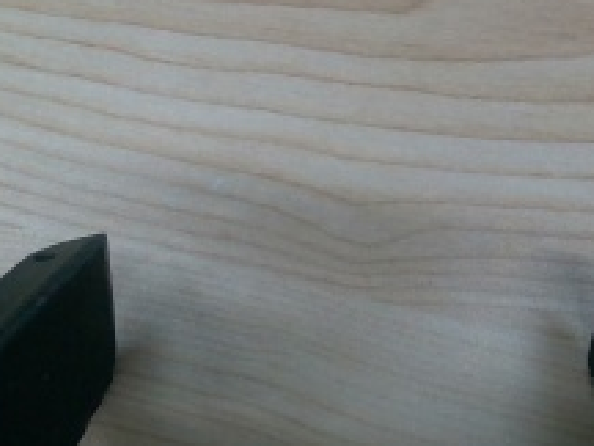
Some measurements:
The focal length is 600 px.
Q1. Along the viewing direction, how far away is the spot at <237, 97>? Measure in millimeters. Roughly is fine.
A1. Around 132 mm.

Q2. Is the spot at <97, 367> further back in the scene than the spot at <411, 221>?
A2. No.

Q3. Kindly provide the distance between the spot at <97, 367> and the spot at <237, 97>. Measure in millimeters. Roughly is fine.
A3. Around 68 mm.

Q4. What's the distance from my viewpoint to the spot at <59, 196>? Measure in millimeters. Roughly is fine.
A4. Around 121 mm.

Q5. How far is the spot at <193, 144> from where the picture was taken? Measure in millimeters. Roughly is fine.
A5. Around 127 mm.

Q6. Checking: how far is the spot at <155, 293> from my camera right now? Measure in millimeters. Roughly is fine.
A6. Around 112 mm.

